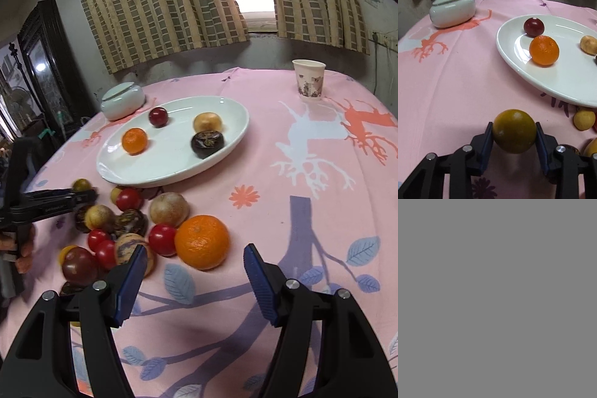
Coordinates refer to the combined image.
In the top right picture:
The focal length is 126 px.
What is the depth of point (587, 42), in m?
0.20
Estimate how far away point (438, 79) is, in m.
0.16
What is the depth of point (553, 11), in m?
0.34
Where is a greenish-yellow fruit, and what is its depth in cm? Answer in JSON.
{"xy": [514, 131], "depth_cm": 9.3}
